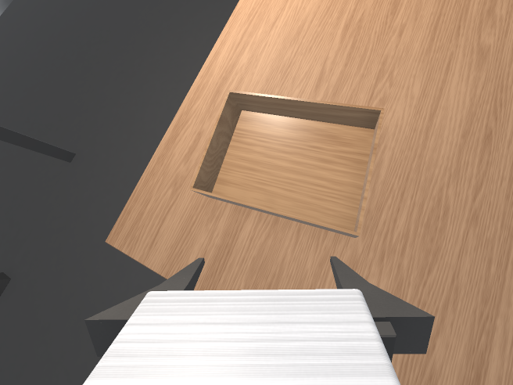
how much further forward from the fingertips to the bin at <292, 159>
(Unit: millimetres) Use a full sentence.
Along where the gripper points, the separation between its tips and the bin is 345mm.

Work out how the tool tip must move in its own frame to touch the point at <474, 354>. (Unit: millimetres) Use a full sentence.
Using the gripper's own axes, the move from the fingertips to the point at <474, 354> is 279mm right, 253mm down and 123mm forward.

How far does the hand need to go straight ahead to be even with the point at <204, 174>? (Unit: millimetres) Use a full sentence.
The approach-axis offset between the TCP and the point at <204, 174> is 315mm.

